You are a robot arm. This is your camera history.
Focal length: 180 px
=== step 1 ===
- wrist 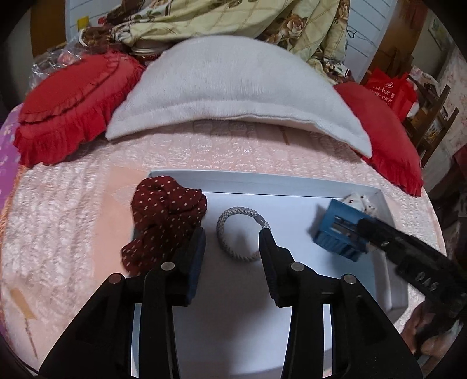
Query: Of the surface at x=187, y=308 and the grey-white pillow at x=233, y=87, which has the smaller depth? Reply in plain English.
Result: The surface at x=187, y=308 is closer to the camera.
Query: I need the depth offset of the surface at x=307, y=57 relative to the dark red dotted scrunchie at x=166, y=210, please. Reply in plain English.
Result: It's 45.3 cm deeper.
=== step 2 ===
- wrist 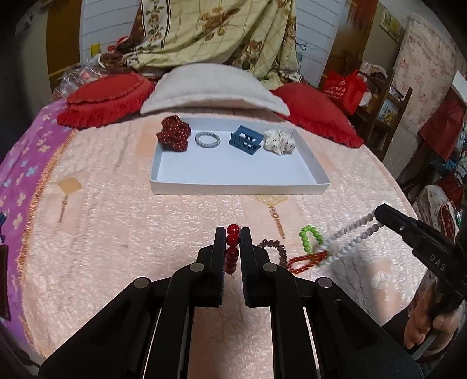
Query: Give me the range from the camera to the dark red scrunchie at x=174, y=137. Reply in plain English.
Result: 32.5 cm or so.
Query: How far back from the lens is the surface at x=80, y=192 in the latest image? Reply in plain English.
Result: 24.4 cm or so.
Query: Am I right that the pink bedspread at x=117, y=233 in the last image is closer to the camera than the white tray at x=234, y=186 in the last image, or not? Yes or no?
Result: Yes
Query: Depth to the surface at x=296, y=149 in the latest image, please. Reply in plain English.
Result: 44.1 cm from the camera.
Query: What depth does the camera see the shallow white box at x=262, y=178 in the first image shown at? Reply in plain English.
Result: 19.0 cm from the camera.
